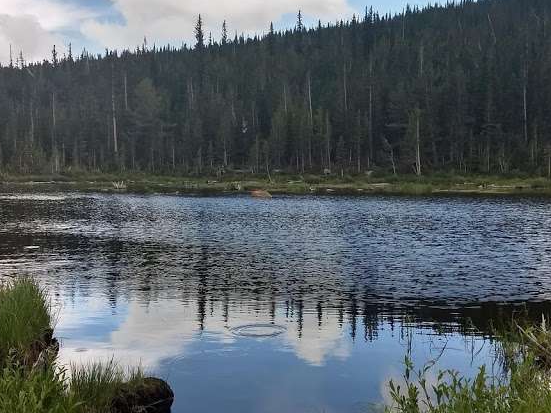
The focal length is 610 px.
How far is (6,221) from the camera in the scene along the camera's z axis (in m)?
44.6

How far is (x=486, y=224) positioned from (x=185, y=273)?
2398 cm

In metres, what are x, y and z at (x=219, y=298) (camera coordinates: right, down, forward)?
(-1.81, 3.03, 20.41)

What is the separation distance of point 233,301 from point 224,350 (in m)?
5.34

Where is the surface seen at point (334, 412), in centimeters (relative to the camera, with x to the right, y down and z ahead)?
(104, 360, 1075)

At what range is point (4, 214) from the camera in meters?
50.0

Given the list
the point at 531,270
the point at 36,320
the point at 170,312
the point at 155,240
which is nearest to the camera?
the point at 36,320

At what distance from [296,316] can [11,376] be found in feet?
33.5

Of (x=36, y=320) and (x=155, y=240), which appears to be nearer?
(x=36, y=320)

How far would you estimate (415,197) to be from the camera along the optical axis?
7097 cm

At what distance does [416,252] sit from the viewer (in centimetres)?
2955

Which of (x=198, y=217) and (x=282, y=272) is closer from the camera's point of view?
(x=282, y=272)

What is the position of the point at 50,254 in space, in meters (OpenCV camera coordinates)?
(-10.60, 2.26, 29.89)

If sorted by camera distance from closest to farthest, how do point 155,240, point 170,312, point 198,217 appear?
1. point 170,312
2. point 155,240
3. point 198,217

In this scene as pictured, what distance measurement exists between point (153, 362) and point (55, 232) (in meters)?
27.1

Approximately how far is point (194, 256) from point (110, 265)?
4.09m

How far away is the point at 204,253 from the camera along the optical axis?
100 ft

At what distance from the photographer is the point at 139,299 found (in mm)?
20396

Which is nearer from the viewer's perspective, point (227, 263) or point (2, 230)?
point (227, 263)

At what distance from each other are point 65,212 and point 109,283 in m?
32.8

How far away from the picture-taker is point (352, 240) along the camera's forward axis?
3465 cm

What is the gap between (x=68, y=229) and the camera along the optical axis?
40456 millimetres

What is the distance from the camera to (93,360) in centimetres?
1387
